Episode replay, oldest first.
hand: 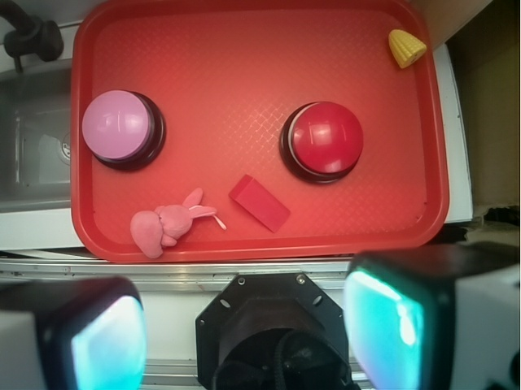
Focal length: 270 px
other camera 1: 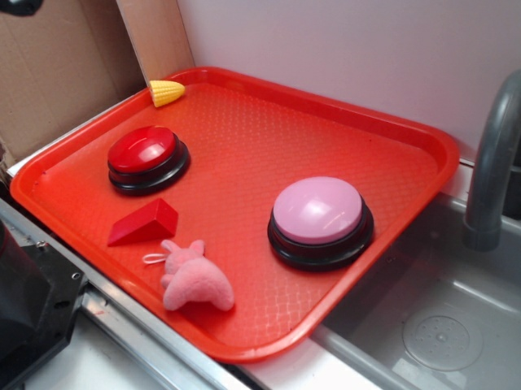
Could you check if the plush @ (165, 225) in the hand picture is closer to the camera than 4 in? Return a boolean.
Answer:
false
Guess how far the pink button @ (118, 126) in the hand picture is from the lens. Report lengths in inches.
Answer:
10.5
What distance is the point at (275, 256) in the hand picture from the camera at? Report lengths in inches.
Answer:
11.2
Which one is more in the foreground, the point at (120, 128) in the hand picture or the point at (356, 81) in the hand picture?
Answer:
point at (120, 128) in the hand picture
